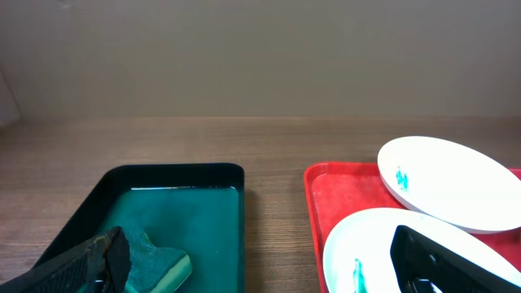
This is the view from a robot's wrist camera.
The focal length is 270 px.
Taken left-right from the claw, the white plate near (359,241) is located 4 inches to the right.
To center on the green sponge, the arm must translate left.
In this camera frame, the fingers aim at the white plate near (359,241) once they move down.
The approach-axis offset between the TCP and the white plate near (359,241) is 6 inches.
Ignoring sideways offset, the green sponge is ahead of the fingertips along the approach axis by 4 inches.
